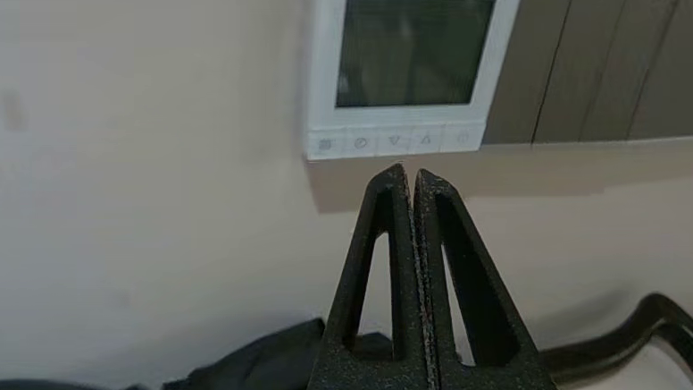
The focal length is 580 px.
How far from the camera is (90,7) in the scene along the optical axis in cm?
21.8

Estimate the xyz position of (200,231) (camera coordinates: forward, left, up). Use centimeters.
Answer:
(29.0, 7.2, -1.8)

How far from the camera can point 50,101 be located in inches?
9.22

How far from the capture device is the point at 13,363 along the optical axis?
30.6cm

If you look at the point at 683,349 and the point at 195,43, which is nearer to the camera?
the point at 195,43

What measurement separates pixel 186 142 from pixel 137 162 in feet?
0.076

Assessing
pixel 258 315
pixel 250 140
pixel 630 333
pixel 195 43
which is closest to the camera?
pixel 195 43

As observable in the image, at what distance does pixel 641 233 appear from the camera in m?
0.382

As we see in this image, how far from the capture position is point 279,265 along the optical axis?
316 mm

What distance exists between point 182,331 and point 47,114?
0.143 m

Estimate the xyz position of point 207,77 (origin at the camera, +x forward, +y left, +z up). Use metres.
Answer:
(0.245, 0.058, 0.049)

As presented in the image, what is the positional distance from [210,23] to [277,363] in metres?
0.165

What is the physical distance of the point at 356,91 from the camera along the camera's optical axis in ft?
0.815

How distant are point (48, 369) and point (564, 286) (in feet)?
1.061

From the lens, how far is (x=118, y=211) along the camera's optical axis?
0.889ft

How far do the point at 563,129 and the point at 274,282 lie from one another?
6.81 inches

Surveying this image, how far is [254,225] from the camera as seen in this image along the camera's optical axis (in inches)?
11.66

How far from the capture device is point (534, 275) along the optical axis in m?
0.379

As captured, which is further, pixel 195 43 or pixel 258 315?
pixel 258 315

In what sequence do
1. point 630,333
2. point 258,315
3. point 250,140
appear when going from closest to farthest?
point 250,140, point 258,315, point 630,333

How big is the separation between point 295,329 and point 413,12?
0.569ft

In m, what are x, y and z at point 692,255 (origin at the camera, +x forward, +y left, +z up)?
(0.413, -0.253, -0.044)

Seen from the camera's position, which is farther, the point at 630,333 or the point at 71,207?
the point at 630,333
